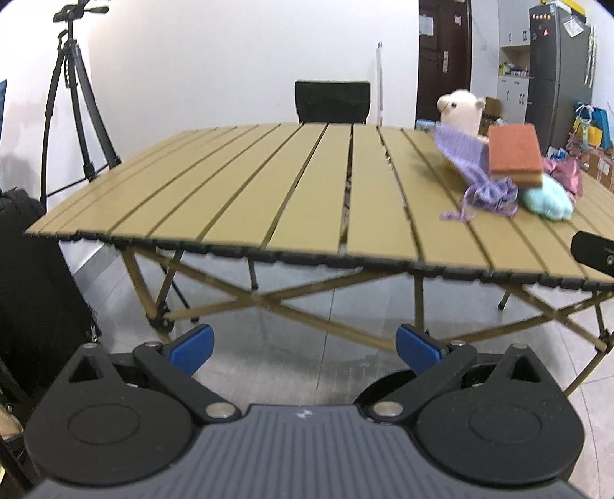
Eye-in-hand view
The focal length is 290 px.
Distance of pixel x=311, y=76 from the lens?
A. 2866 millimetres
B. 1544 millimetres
B
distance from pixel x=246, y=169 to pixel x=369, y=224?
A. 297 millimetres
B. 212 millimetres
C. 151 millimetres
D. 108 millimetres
B
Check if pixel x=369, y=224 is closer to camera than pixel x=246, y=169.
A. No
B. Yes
B
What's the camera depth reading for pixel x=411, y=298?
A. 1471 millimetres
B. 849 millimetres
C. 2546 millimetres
B
